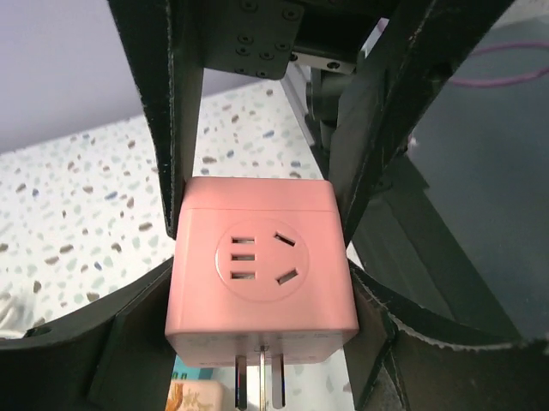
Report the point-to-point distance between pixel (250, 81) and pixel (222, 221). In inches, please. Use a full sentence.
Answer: The actual distance between pixel (250, 81) and pixel (222, 221) is close to 25.0 inches.
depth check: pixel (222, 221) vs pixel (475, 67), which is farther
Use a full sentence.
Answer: Of pixel (222, 221) and pixel (475, 67), the more remote from the camera is pixel (475, 67).
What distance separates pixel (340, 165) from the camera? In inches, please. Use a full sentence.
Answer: The distance between the lens and pixel (340, 165) is 5.4 inches.
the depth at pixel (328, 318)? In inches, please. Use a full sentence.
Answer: From the viewpoint of this photo, pixel (328, 318) is 4.0 inches away.
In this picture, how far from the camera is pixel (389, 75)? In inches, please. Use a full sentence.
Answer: By my estimate, pixel (389, 75) is 4.0 inches from the camera.
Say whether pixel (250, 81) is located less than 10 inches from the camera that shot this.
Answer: No
